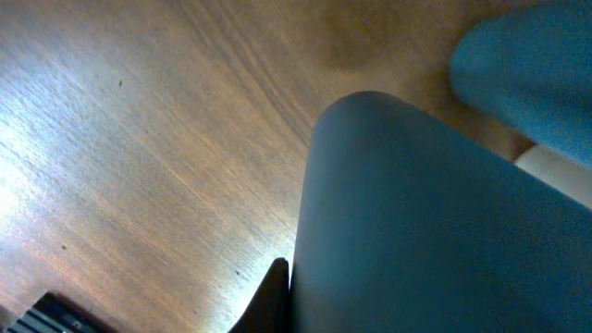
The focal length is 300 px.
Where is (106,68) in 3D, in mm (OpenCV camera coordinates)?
(-152, -79, 238)

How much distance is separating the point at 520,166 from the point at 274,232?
8.88 inches

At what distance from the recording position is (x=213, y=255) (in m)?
0.30

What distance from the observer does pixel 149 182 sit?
27.5cm

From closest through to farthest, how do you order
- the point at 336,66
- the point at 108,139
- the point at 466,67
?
the point at 466,67 < the point at 336,66 < the point at 108,139

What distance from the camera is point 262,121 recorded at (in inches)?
9.87

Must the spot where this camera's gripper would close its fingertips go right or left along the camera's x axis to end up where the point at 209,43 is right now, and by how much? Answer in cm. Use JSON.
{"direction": "left", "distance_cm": 6.6}

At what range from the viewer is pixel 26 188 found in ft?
0.92

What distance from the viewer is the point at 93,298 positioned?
13.09 inches

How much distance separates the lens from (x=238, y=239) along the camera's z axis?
296 millimetres

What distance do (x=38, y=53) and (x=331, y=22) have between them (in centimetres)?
23.1

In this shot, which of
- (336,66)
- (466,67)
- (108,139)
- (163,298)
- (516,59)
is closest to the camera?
(516,59)

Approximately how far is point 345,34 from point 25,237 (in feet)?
1.20

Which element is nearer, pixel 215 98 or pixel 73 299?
pixel 215 98

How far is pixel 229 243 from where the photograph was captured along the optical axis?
299 millimetres

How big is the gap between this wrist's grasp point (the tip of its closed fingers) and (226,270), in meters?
0.24

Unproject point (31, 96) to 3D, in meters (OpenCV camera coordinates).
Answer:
(-0.221, -0.059, 0.248)

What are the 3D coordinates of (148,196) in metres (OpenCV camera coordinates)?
(-0.139, 0.028, 0.281)

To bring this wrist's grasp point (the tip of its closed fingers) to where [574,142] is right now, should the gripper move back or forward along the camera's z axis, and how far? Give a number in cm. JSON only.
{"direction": "forward", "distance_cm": 2.9}

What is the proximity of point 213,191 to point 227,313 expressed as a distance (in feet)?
0.50

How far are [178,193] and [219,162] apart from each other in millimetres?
53

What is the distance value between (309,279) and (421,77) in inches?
8.21

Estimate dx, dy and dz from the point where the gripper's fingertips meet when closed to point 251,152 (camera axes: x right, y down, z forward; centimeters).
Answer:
(-3.9, -4.7, 16.6)

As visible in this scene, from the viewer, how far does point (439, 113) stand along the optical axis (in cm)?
24.4

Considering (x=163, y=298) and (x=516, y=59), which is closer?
(x=516, y=59)

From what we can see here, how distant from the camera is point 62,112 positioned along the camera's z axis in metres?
0.25

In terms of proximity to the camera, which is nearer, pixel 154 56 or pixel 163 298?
pixel 154 56
